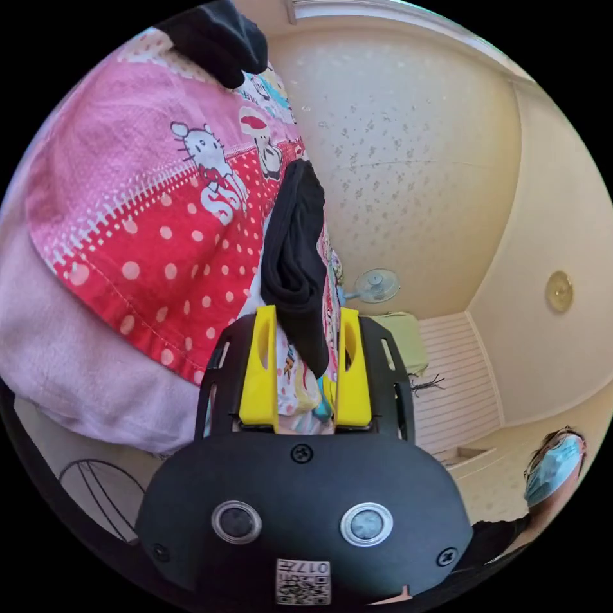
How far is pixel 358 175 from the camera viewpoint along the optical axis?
3.913ft

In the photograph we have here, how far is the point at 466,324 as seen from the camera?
2239 mm

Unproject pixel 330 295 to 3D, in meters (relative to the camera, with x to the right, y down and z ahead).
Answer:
(0.137, -0.064, 1.044)

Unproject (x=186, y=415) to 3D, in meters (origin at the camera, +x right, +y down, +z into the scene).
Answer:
(-0.077, 0.068, 0.088)

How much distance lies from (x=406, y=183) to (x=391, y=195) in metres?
0.174

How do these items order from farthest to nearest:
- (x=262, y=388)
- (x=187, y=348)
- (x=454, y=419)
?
1. (x=454, y=419)
2. (x=187, y=348)
3. (x=262, y=388)

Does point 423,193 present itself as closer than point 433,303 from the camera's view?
Yes

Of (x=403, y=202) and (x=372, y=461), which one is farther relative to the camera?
(x=403, y=202)

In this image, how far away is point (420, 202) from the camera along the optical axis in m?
1.279

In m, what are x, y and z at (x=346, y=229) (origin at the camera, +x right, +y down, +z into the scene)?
(0.362, -0.710, 1.566)

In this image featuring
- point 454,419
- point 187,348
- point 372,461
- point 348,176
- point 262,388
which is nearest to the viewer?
point 372,461

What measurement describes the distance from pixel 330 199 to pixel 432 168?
941mm

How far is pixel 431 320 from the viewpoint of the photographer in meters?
2.520

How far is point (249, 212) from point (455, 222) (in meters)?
2.060

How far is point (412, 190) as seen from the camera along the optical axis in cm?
121.3

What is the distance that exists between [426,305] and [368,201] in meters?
1.758

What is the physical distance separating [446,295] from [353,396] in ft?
9.250

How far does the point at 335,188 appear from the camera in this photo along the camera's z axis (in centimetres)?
128.8

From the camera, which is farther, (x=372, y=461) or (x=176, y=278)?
(x=176, y=278)

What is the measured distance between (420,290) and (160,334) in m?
2.541

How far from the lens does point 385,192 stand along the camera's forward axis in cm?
127.5

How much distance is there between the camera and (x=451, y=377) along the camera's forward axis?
6.488 ft

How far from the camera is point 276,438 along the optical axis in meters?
0.049
